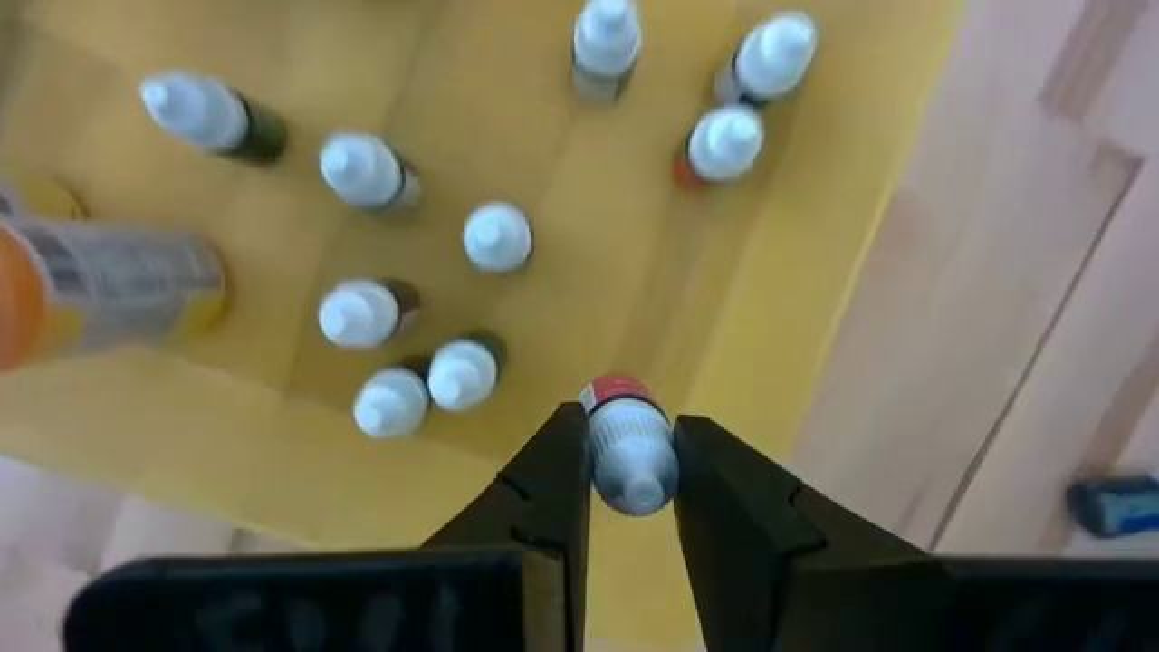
If you cut the picture in two and binned the half with the bottle @ (200, 109), which half, left or right, did you bin?

left

To separate the white cap @ (497, 232) from the bottle @ (200, 109) by inserting the gripper between them, on which side of the white cap @ (497, 232) does it enter in the image, left or right?

left

